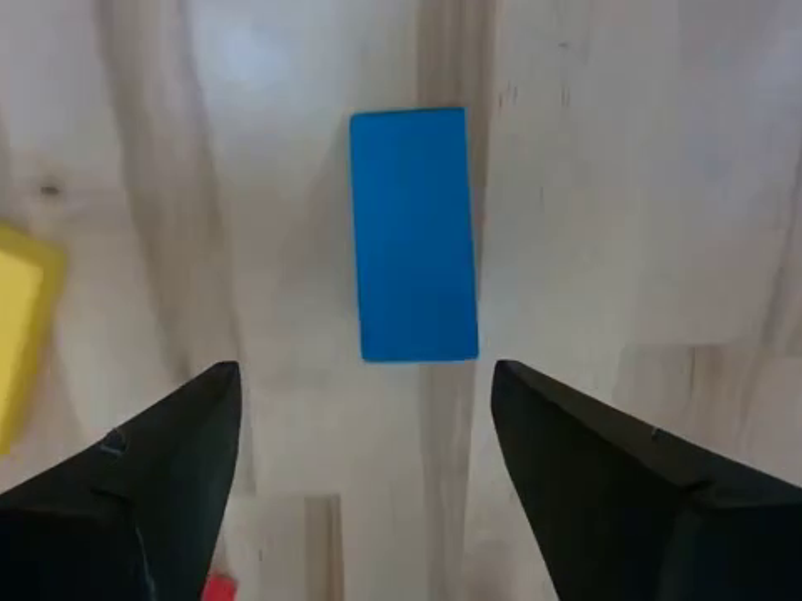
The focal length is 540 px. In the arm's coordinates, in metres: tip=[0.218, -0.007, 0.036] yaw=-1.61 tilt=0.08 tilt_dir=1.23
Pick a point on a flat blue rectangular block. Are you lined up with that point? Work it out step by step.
Flat blue rectangular block: pixel (413, 234)
Where the gripper would land: (380, 349)
Offset right in the picture: about 0.007 m
Offset up in the picture: about 0.026 m
Picture right, in the arm's axes = (cos(yaw), sin(yaw)) = (cos(-1.61), sin(-1.61)) = (-0.039, -0.999)
Picture up, in the arm's axes = (-sin(yaw), cos(yaw)) = (0.999, -0.039)
Move = offset right * picture right + offset up * picture up = 0.007 * (-0.039, -0.999) + 0.026 * (0.999, -0.039) = (0.026, -0.008) m
Goal = tip + move = (0.218, -0.007) + (0.026, -0.008) = (0.244, -0.015) m
Length of the move = sqrt(0.026^2 + (-0.008)^2) = 0.027 m
Lined up (within 0.02 m)? 0.027 >= 0.02, so no
